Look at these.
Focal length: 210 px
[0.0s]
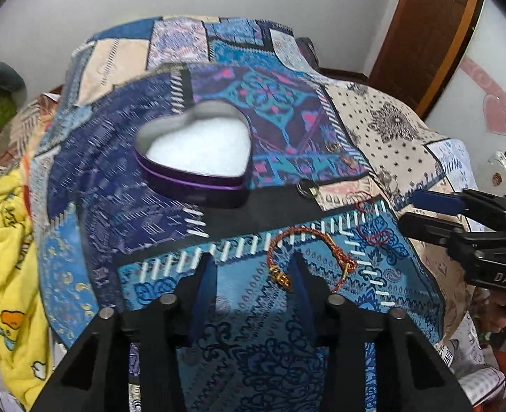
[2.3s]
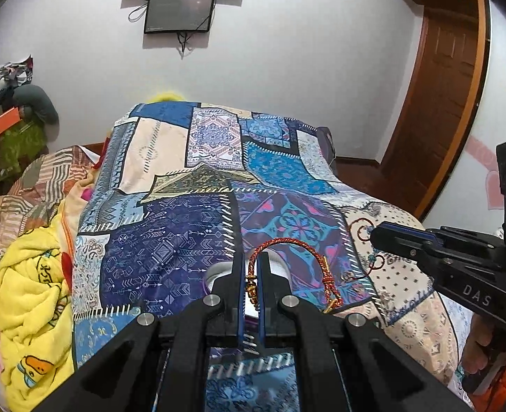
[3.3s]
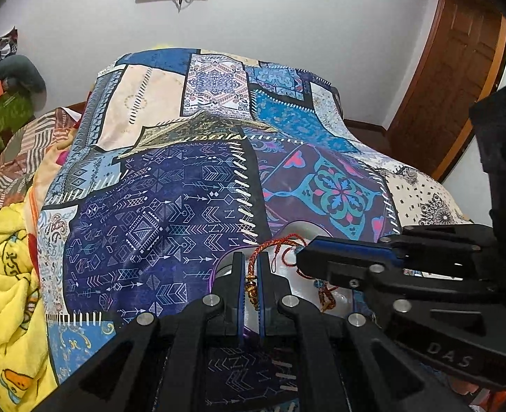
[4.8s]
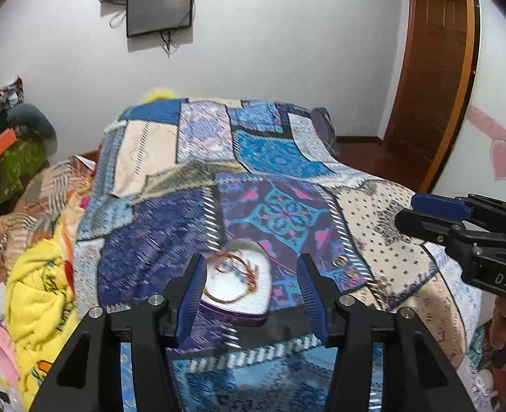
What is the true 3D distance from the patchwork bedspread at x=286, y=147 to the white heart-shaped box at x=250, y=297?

57 centimeters

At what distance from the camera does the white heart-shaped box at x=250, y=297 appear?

21 centimeters

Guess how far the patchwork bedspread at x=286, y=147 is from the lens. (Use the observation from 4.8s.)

68 centimeters

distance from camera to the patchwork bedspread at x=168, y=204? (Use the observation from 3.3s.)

17 centimeters

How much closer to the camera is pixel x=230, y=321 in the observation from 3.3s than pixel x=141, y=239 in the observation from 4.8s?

20 centimeters

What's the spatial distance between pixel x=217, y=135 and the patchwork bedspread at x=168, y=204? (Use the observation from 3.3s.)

12 centimeters

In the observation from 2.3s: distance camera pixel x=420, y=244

11 centimeters

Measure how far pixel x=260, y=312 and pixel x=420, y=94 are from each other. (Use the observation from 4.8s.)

214 centimeters

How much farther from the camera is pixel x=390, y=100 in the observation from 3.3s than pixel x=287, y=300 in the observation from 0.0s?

152 centimeters

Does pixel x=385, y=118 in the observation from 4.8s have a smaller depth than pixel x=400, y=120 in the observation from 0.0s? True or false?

False

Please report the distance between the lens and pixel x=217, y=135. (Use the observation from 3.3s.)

25 centimeters

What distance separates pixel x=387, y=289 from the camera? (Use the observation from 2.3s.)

28 centimeters

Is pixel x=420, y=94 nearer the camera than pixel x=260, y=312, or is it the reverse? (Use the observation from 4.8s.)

Pixel x=260, y=312

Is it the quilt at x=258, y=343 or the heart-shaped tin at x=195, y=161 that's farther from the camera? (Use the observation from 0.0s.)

The heart-shaped tin

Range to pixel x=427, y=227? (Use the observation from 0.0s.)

11 centimeters

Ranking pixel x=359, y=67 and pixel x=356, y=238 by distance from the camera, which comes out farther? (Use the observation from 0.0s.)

Pixel x=359, y=67

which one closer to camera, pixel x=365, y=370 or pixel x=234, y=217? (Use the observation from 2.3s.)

Pixel x=365, y=370

